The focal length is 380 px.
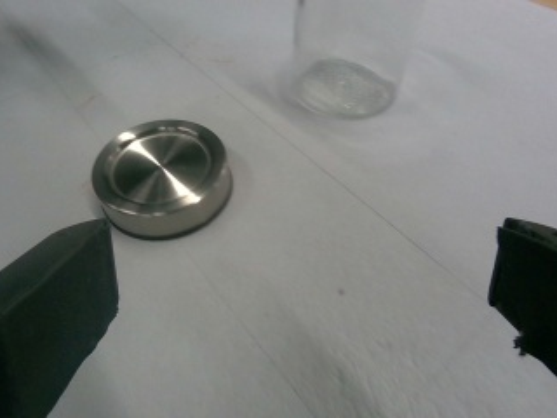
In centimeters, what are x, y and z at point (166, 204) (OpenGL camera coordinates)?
(-5.5, 0.2, -18.4)

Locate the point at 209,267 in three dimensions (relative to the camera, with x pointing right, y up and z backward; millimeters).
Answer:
(-34, -28, -184)

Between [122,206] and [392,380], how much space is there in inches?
5.68

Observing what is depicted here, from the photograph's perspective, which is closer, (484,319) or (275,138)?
(484,319)

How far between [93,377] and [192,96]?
0.19 metres

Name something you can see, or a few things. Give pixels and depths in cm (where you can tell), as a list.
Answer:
- lid [162,176]: 19.5 cm
- jar [352,53]

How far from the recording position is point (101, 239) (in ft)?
0.26

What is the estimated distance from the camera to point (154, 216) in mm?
180

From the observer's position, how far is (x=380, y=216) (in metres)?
0.20

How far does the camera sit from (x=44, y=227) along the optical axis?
0.645ft

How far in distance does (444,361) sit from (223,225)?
119 millimetres

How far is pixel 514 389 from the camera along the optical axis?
153 millimetres

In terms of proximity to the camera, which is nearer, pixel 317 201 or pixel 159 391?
pixel 159 391

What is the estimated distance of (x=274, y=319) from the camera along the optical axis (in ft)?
0.55

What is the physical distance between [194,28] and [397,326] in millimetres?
291

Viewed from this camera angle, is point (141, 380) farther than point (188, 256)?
No

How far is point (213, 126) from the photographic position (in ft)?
0.81

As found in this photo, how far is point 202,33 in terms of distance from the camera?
321mm
